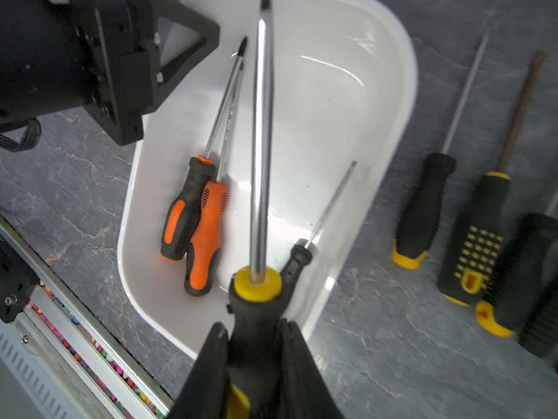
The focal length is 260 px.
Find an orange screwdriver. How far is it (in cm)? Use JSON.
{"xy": [204, 248], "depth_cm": 22.7}
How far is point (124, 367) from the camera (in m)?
0.290
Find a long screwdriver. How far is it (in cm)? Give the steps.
Position in the image: (414, 234)
Opposite edges: (404, 267), (474, 57)
Apparent size = √((474 - 404)² + (267 - 57)²) = 221 px
True size ≈ 16.9 cm
Depth = focal length × true size / apparent size = 260 × 16.9 / 221 = 19.9 cm
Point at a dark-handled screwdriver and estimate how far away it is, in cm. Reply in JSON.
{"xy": [475, 240], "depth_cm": 18.4}
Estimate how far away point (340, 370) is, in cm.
22.8
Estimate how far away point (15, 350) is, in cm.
32.9
